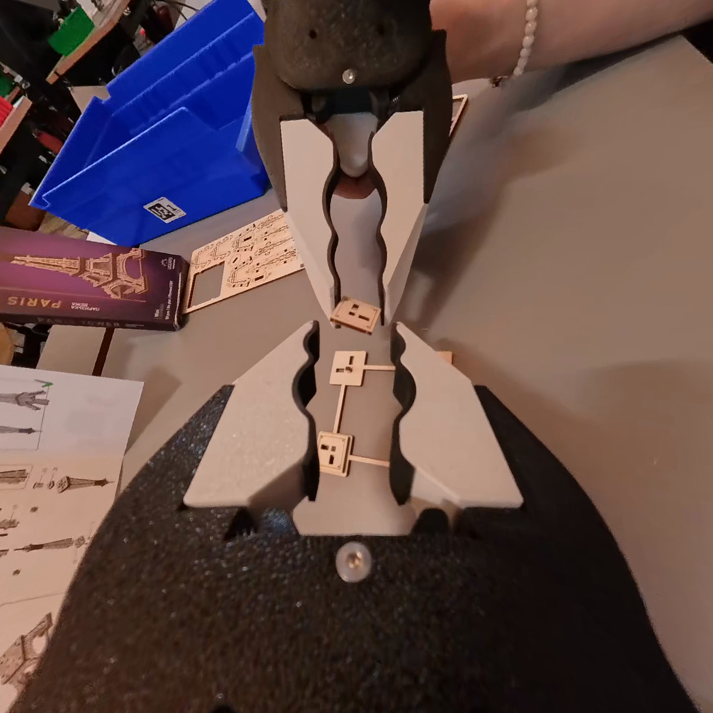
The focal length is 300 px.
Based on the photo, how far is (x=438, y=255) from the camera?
0.718 ft

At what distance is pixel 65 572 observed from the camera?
0.24 meters

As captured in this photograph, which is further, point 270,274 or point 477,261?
point 270,274

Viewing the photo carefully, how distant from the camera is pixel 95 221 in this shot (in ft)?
1.28

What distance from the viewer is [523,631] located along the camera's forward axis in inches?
1.69

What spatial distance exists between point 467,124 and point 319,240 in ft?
0.67

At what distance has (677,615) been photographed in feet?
0.38

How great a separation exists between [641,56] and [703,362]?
0.733 feet

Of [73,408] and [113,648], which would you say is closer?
[113,648]

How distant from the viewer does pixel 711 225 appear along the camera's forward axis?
156mm

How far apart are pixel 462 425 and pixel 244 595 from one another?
0.06 m

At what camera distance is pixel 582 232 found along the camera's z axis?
18.2cm

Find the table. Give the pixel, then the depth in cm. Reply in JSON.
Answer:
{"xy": [578, 308], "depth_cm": 16.8}

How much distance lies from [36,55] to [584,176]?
12.608 ft

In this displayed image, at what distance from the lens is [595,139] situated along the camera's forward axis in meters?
0.20

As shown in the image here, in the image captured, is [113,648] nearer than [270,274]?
Yes

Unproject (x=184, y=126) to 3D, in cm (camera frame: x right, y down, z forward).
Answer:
(-15.3, -20.5, 26.7)

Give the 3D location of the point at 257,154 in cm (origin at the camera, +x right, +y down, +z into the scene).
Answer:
(-10.4, -21.1, 31.2)
